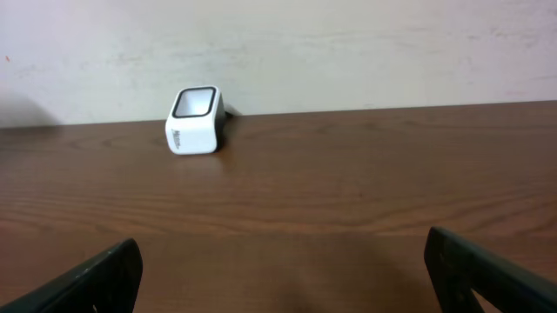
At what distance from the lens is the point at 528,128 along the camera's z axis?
0.46m

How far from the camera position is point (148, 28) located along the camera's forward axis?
547 mm

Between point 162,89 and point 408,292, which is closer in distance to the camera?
point 408,292

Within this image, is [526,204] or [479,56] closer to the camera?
[526,204]

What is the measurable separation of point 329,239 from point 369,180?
0.395 feet

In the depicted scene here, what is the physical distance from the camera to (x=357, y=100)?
570 mm

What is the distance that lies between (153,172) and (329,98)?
35.9 cm

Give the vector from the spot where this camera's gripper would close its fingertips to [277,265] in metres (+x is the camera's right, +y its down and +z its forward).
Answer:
(0.001, 0.077, 0.192)

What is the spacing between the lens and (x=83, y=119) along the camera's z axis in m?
0.68

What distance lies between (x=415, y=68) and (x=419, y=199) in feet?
0.97

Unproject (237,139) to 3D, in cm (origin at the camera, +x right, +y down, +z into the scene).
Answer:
(-7.3, -3.0, 53.0)

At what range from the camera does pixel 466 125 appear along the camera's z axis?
0.48 m

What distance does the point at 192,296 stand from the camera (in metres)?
0.27

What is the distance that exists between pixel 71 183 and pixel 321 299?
17.23 inches

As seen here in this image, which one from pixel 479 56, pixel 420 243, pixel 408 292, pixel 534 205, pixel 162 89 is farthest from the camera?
pixel 162 89

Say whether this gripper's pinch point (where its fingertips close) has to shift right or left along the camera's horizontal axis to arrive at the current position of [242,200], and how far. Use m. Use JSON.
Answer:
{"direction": "left", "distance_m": 0.045}

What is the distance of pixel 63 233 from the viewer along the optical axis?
0.36 meters

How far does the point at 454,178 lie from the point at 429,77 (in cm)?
24.6

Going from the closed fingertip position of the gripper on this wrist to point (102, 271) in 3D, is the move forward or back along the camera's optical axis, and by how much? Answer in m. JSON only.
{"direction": "back", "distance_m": 0.020}

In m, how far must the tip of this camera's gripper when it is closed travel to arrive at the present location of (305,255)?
0.21

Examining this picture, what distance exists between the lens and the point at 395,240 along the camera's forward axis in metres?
0.30

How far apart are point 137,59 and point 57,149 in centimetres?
25.0

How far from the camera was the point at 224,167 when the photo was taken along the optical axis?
0.45 m

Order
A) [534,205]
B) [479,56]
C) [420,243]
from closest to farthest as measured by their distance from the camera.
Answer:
[420,243]
[534,205]
[479,56]

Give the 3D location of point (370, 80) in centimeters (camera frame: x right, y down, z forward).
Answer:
(18.3, -14.5, 54.6)

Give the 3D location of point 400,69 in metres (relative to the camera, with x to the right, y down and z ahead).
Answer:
(0.235, -0.162, 0.529)

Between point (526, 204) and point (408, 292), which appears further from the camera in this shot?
point (526, 204)
